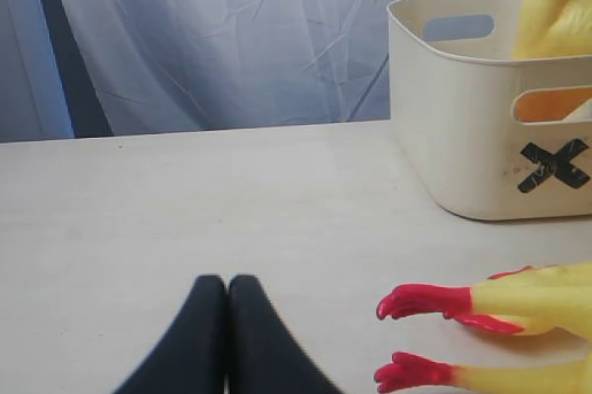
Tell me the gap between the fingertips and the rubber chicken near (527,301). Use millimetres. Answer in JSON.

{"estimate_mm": 309}

